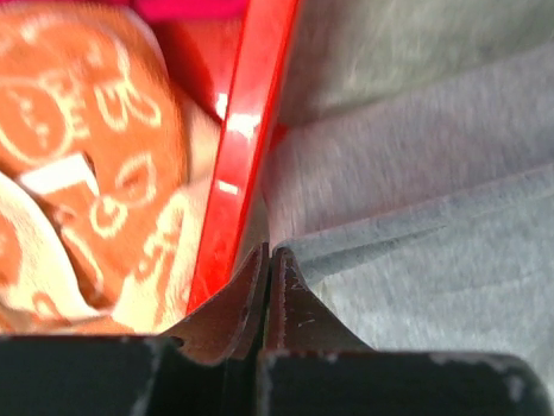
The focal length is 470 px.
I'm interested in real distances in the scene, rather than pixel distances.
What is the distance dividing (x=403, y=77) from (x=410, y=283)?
0.095m

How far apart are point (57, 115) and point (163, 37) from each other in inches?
2.88

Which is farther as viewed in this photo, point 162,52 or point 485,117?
point 162,52

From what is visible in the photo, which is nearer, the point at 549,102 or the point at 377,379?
the point at 377,379

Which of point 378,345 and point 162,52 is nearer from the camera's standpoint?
point 162,52

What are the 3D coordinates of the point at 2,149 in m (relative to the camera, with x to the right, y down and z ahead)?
(-0.147, -0.032, 0.252)

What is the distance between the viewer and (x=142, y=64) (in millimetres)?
192

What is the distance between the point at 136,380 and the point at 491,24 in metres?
0.191

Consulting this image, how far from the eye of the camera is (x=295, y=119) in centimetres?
21.5

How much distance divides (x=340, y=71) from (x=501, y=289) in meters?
0.125

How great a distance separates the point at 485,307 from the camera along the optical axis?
21.8 cm

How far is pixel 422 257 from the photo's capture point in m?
0.213

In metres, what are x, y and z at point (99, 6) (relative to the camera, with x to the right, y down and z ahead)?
(-0.072, -0.082, 0.190)

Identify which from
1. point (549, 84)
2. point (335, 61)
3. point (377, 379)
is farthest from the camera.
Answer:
point (335, 61)

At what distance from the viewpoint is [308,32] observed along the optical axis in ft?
0.648

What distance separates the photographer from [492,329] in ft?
0.729

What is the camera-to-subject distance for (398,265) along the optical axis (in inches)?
8.56

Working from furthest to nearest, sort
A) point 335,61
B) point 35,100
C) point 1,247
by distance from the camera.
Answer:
point 1,247, point 35,100, point 335,61

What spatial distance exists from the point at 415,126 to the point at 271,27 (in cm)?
9.3

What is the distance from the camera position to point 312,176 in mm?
206

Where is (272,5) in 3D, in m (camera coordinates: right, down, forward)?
(-0.001, -0.054, 0.122)

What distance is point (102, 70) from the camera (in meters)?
0.197

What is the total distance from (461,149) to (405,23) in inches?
2.21
